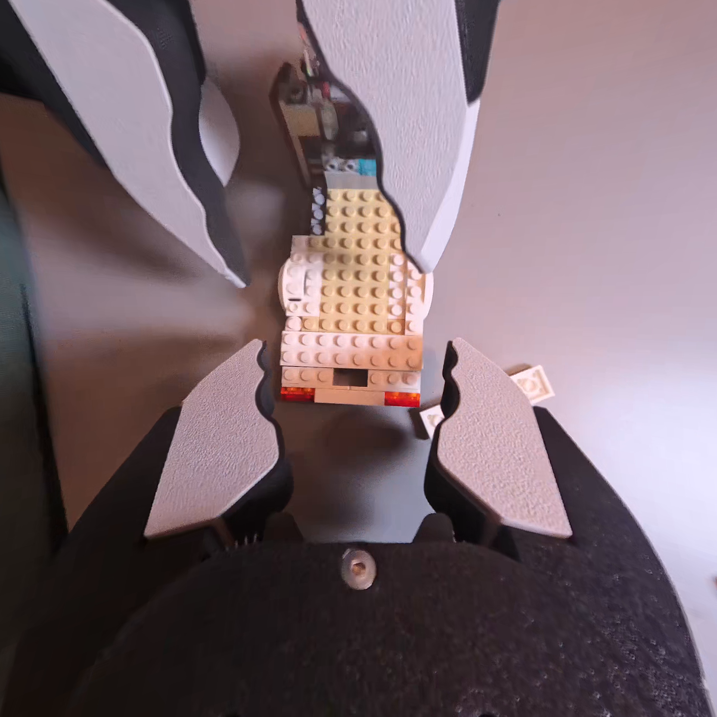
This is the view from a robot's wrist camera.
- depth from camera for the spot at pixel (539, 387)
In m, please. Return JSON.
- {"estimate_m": 0.15}
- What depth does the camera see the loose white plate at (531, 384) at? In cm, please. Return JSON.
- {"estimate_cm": 15}
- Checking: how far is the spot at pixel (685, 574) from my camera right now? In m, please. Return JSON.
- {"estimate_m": 0.14}
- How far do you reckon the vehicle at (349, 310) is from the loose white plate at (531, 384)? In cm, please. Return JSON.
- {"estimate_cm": 10}
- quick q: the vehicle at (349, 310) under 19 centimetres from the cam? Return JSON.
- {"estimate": true}
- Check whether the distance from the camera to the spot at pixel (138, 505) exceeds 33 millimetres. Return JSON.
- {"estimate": true}
